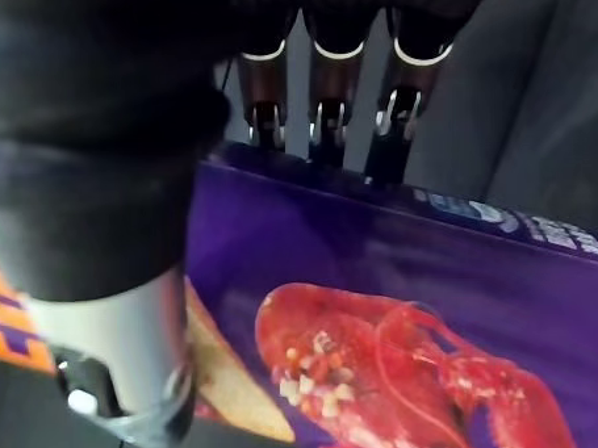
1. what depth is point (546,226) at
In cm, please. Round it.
11cm.
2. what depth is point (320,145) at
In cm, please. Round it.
15cm.
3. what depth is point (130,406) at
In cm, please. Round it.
7cm.
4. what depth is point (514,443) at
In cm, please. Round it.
10cm.
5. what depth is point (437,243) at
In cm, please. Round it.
10cm.
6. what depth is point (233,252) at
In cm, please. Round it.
9cm.
